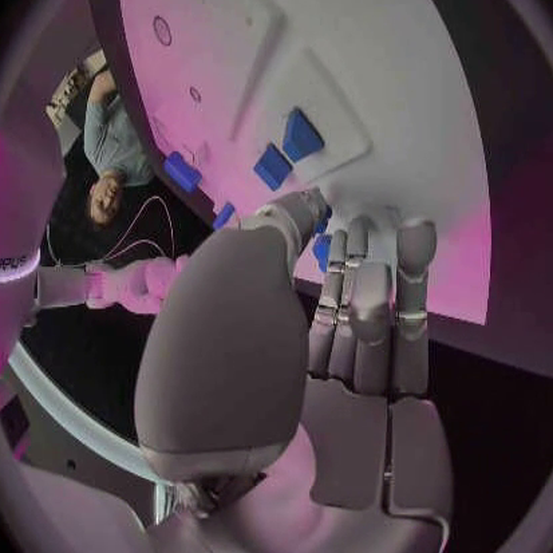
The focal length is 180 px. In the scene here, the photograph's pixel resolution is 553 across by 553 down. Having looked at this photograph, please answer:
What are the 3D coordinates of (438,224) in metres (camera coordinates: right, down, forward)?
(0.101, -0.026, 0.084)

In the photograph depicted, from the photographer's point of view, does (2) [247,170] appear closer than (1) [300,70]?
No

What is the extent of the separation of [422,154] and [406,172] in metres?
0.014

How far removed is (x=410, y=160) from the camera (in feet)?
0.228

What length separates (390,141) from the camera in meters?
0.070

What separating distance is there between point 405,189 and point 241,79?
111 millimetres

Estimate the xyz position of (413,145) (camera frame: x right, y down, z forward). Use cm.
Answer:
(6.5, -5.1, 6.3)

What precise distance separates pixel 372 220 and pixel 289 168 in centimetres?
7.0

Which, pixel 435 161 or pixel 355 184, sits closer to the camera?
pixel 435 161

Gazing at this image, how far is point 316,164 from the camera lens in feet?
0.345

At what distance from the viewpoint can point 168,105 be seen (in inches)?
5.68

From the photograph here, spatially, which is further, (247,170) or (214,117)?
(247,170)

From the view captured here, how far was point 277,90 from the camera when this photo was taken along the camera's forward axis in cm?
7.9

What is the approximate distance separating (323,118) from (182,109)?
148mm

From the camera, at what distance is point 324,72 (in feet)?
0.206

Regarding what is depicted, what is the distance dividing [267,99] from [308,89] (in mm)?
35

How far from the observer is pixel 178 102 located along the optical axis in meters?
0.131

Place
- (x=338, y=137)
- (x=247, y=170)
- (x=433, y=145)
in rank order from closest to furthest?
(x=433, y=145)
(x=338, y=137)
(x=247, y=170)

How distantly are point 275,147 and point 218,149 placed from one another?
9.7 cm

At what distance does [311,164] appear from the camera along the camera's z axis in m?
0.108

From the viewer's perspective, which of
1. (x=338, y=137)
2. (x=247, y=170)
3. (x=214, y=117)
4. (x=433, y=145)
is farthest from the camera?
(x=247, y=170)

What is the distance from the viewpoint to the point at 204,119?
0.138 meters

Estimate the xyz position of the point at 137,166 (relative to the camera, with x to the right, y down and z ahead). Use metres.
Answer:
(-0.851, -0.520, 0.840)
